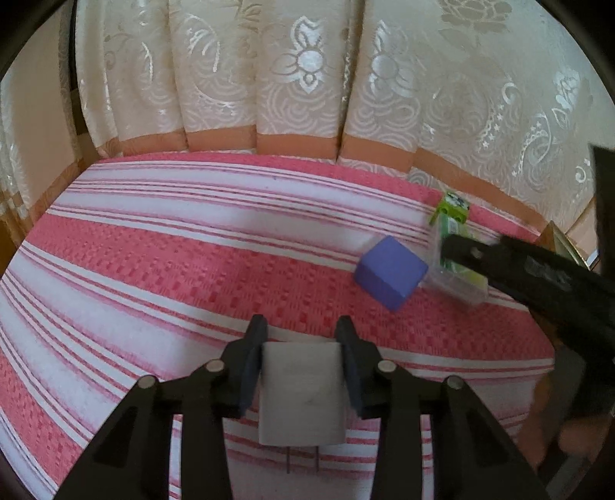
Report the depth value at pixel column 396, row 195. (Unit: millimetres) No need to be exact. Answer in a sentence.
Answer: Pixel column 396, row 195 sits 235 mm from the camera.
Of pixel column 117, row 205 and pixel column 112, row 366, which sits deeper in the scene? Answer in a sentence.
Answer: Between pixel column 117, row 205 and pixel column 112, row 366, the greater distance from the camera belongs to pixel column 117, row 205.
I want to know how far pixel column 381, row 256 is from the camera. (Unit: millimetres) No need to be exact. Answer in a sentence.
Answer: The distance between the lens and pixel column 381, row 256 is 147 mm.
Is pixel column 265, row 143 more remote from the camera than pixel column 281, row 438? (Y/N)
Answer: Y
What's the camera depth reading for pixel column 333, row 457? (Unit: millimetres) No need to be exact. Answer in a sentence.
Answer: Looking through the camera, pixel column 333, row 457 is about 85 mm away.
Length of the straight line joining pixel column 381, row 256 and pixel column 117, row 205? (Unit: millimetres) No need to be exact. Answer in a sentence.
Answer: The Euclidean distance from pixel column 381, row 256 to pixel column 117, row 205 measures 253 mm.
